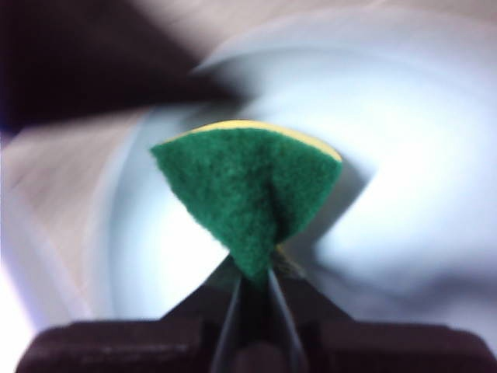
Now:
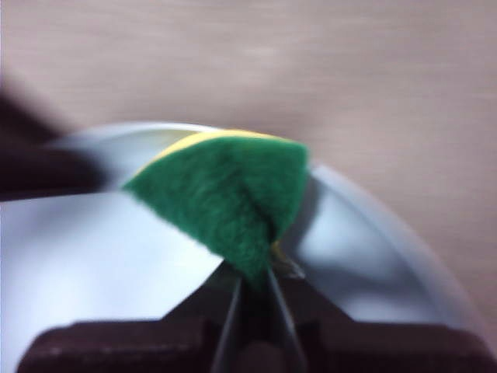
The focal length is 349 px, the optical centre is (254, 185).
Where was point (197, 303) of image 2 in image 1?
on the gripper
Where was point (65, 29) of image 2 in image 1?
out of view
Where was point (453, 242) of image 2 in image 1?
out of view
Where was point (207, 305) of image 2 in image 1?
on the gripper
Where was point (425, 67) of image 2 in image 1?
out of view
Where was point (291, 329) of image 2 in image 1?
on the gripper
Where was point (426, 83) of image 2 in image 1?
out of view
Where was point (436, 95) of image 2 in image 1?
out of view
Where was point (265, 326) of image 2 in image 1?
on the gripper
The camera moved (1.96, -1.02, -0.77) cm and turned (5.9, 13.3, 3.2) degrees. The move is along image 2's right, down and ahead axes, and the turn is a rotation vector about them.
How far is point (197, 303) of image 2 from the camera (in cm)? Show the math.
Match in image 1: it moves with the camera, so can't triangulate
Estimated depth ≈ 8.8 cm
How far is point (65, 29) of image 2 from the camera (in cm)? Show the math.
Match in image 1: out of view, so can't triangulate
Estimated depth ≈ 44.6 cm
